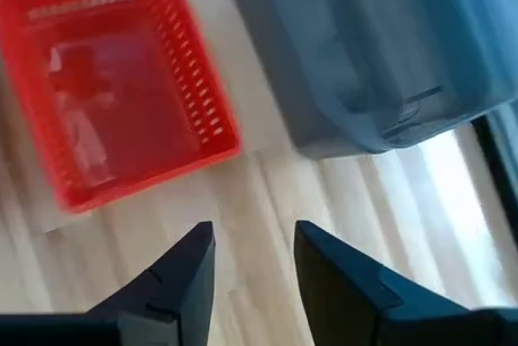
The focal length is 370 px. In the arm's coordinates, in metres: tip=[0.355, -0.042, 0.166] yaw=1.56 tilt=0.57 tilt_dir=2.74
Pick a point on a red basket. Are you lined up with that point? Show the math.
Red basket: pixel (115, 76)
Where the gripper would land: (181, 236)
Gap right in the picture ≈ -0.054 m
Gap up in the picture ≈ 0.118 m
Picture right, in the arm's axes = (cos(yaw), sin(yaw)) = (cos(1.56), sin(1.56)) = (0.011, 1.000)
Picture up, in the arm's axes = (-sin(yaw), cos(yaw)) = (-1.000, 0.011)
Move = gap right × picture right + gap up × picture up = -0.054 × (0.011, 1.000) + 0.118 × (-1.000, 0.011) = (-0.119, -0.053) m
New position = tip + move = (0.355, -0.042) + (-0.119, -0.053) = (0.236, -0.095) m
Length of the move = √((-0.119)² + (-0.053)²) = 0.130 m
Lined up (within 0.02 m)? 0.130 ≥ 0.02, so no
